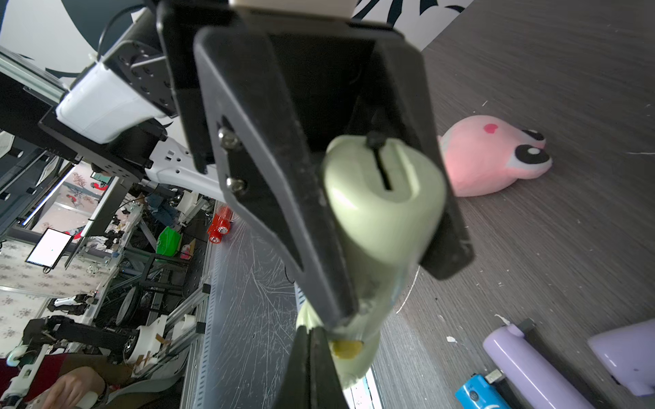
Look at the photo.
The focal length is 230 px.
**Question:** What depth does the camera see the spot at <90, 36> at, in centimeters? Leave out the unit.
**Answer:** 48.2

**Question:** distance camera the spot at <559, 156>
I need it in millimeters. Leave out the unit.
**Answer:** 280

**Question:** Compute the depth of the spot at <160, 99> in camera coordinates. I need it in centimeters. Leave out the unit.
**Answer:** 20.9

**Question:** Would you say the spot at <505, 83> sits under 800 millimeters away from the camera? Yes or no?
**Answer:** Yes.

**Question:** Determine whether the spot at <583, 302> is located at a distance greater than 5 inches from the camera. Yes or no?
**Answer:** Yes.

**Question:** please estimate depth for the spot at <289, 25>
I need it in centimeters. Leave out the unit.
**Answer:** 7.8

